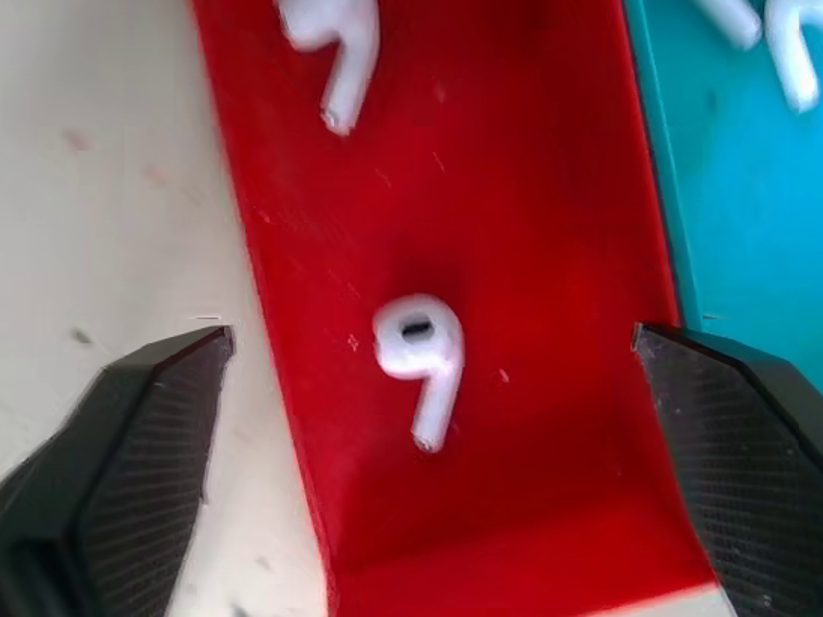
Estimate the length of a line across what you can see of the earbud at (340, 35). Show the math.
Physical size ≈ 1.8 cm
Endpoints: (308, 50), (378, 19)
Size in the image = √((378 − 308)² + (50 − 19)²) = 77 px
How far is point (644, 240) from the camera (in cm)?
11.3
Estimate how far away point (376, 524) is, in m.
0.14
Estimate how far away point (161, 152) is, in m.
0.14
